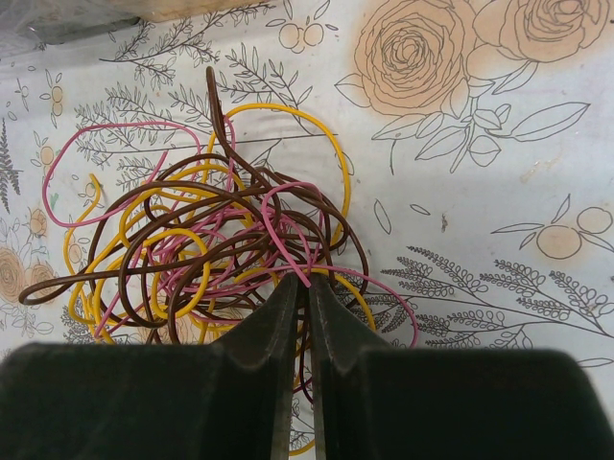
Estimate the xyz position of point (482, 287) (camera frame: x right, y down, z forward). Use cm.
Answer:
(5.9, 1.8, 12.6)

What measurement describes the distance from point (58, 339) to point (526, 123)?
280 millimetres

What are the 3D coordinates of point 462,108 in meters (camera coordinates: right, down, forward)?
(0.051, -0.041, 0.122)

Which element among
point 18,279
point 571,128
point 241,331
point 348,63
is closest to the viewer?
point 241,331

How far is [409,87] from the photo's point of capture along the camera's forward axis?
12.8 centimetres

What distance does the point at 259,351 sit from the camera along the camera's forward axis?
0.076 m

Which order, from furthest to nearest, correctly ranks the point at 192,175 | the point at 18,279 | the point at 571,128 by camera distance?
1. the point at 18,279
2. the point at 192,175
3. the point at 571,128

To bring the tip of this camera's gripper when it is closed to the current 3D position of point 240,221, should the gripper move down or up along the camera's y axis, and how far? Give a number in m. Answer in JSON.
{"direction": "up", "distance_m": 0.024}

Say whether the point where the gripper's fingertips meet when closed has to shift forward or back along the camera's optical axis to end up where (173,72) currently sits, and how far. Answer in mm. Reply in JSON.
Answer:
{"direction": "forward", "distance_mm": 23}

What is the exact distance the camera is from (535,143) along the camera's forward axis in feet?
0.374

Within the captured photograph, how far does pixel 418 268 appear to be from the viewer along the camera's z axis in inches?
5.28

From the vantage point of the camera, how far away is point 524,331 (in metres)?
0.122

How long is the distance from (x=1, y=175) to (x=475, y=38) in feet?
0.943

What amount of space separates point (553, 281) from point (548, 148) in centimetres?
4.1

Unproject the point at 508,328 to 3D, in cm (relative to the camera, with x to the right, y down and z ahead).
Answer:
(6.7, 3.1, 12.3)

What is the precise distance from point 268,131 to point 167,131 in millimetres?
56

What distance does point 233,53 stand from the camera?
157mm

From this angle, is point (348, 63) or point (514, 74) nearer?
point (514, 74)

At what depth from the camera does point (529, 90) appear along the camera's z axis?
0.113 m

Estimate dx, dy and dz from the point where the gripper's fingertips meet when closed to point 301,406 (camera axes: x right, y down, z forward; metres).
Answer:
(-0.001, 0.056, 0.014)

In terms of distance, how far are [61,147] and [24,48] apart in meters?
0.064

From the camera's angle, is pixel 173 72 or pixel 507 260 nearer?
pixel 507 260

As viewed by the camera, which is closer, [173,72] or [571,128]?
[571,128]

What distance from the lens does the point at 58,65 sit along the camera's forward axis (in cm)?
20.8

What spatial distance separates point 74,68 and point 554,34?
0.727 ft

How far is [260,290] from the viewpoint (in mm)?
152

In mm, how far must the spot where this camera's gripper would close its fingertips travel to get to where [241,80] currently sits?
88
